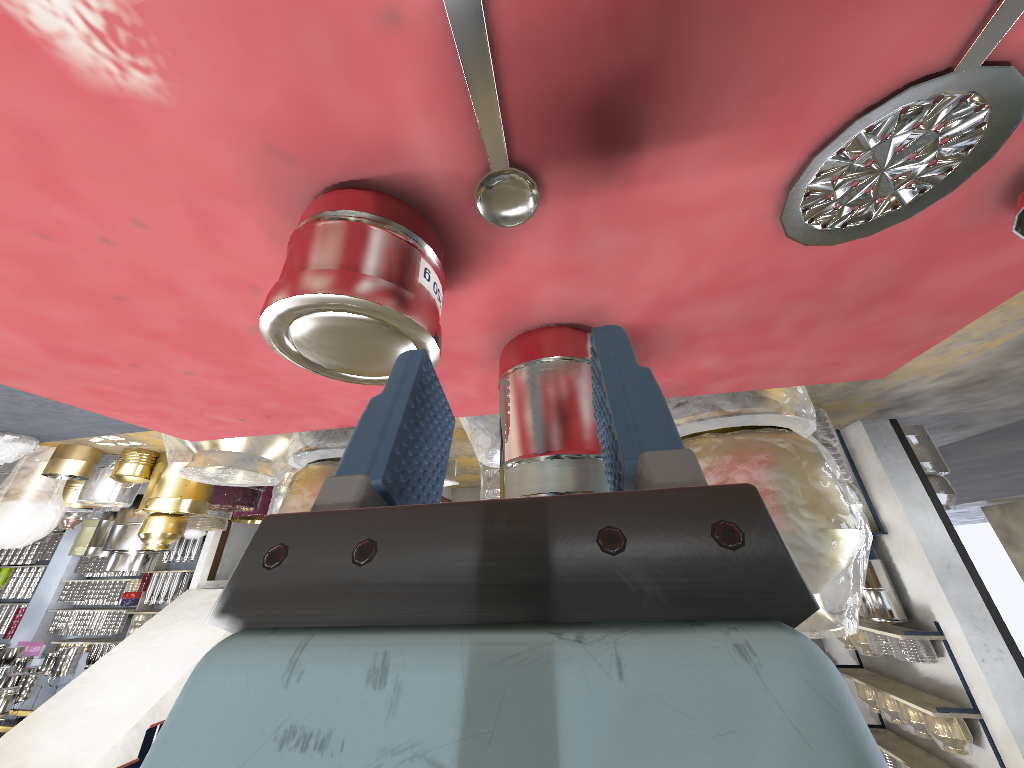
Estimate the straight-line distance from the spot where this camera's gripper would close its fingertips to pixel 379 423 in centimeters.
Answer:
5.2

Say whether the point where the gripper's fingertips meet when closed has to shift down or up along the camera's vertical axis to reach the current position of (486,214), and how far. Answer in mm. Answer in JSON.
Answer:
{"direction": "up", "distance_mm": 101}

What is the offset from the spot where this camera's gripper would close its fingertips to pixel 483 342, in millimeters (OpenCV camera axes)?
(-29, -39, 221)

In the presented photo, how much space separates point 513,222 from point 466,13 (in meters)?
0.096

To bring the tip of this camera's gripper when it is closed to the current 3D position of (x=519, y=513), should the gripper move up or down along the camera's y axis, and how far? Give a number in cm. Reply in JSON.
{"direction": "down", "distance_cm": 2.5}

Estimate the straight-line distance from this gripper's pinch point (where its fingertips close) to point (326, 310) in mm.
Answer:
104

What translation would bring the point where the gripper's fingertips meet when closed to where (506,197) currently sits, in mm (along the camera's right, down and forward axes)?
(-4, -108, 81)

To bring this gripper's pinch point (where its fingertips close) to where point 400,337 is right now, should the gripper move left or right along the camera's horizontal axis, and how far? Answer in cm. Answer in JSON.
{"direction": "left", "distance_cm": 6.1}

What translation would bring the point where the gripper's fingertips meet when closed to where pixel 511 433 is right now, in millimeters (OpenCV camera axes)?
(-2, 43, 170)

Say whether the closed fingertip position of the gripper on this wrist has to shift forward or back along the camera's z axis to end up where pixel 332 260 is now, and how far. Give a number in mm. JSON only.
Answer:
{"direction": "forward", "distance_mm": 44}

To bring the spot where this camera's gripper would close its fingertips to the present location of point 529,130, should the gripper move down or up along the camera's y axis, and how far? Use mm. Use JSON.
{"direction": "up", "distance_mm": 126}

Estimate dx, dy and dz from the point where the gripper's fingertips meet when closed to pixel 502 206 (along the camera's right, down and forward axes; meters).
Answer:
(-0.007, -0.105, 0.086)

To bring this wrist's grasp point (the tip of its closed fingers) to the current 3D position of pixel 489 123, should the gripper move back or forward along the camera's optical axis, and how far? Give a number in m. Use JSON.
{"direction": "forward", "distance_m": 0.041}

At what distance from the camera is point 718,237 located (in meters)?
0.243

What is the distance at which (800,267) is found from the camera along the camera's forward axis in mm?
270

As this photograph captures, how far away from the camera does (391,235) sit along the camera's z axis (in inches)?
7.64

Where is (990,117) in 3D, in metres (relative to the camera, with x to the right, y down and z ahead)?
(0.236, -0.131, 0.177)

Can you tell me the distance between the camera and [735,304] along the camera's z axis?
1.009 feet
